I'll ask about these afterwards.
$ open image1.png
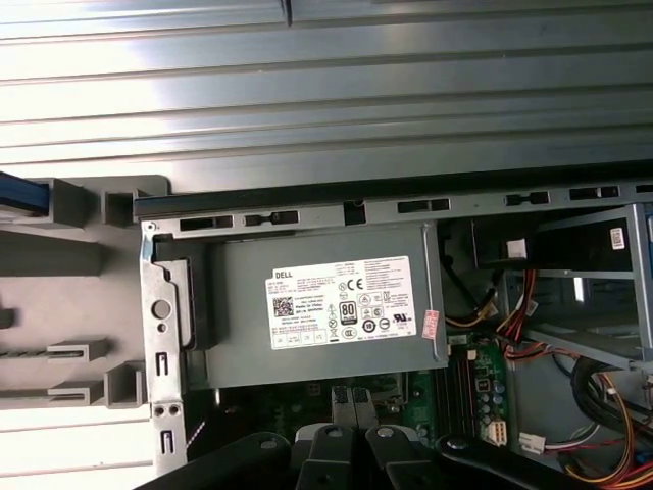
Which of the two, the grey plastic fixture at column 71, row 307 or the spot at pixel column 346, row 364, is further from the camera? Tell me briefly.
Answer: The grey plastic fixture at column 71, row 307.
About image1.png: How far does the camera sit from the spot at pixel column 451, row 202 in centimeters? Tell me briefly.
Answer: It's about 20.9 centimetres away.
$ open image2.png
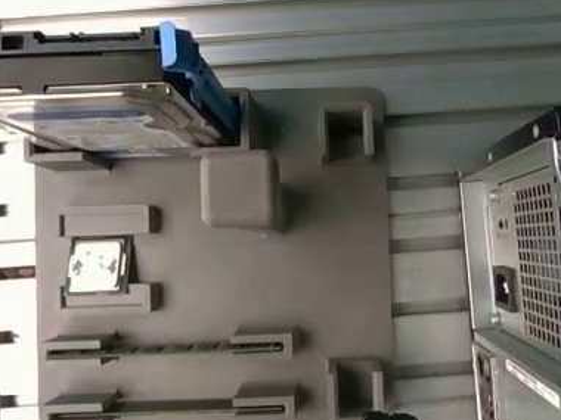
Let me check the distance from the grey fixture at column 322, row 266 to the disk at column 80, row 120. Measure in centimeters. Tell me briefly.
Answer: 16.3 centimetres or so.
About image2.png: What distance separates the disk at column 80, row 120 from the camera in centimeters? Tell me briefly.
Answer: 27.2 centimetres from the camera.
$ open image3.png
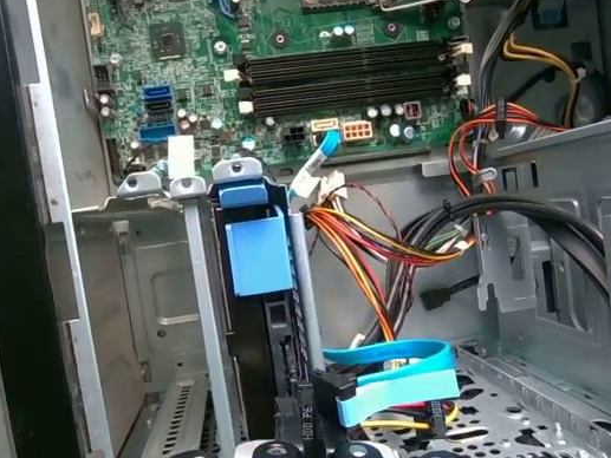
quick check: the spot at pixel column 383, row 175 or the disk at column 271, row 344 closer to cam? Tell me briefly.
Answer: The disk at column 271, row 344.
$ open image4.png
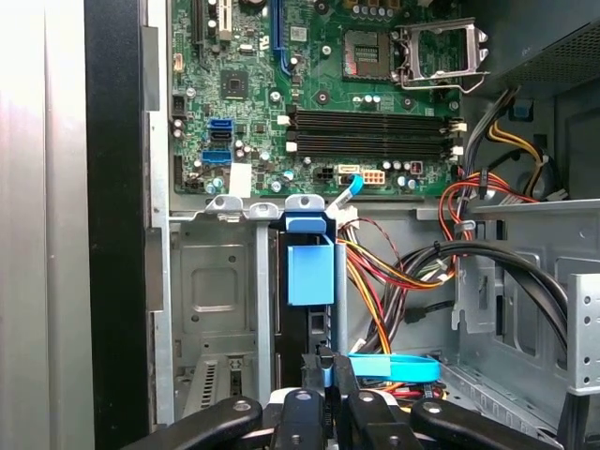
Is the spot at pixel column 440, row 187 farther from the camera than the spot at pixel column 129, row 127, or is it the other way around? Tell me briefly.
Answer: I think the spot at pixel column 440, row 187.
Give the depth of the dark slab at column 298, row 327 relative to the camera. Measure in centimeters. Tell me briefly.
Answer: 16.6 centimetres, roughly.
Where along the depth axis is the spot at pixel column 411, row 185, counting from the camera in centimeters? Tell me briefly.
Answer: 31.1 centimetres, roughly.
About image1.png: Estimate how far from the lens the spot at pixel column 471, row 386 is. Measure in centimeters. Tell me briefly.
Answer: Approximately 34.8 centimetres.
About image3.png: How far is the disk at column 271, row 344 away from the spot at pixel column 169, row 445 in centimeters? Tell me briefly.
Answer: Just about 8.9 centimetres.
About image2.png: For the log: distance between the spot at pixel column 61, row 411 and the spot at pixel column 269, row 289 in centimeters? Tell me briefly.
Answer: It's about 13.7 centimetres.
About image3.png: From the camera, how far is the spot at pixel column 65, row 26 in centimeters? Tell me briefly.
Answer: Estimated at 25.6 centimetres.
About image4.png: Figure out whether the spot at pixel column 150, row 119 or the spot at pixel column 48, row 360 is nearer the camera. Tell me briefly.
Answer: The spot at pixel column 150, row 119 is in front.
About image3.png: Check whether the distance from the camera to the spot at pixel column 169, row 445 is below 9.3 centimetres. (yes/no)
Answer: no
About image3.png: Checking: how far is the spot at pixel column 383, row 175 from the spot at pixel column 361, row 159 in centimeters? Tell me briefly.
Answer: Around 1.9 centimetres, point to point.
